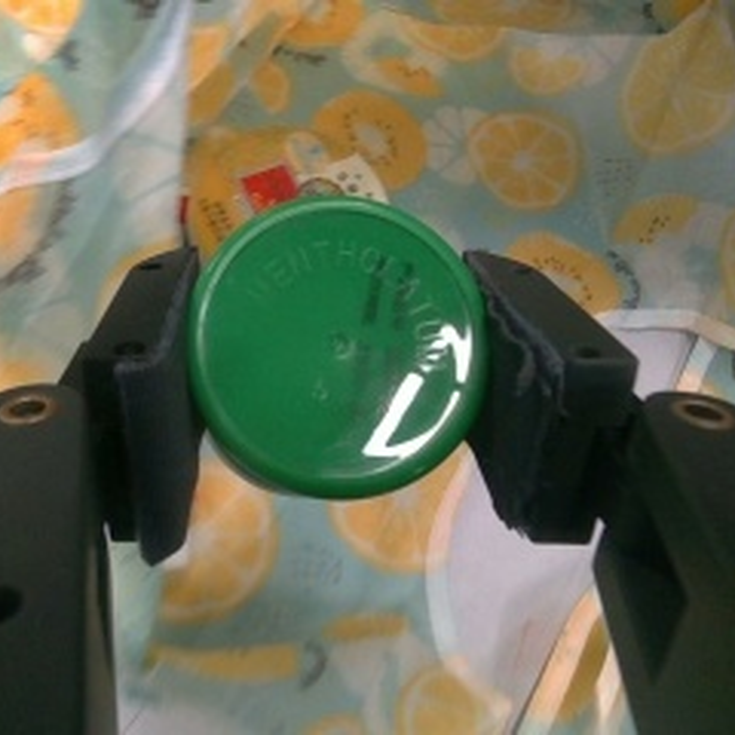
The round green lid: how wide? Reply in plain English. Looks like 35 mm.
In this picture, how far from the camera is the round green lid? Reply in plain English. 78 mm from the camera.
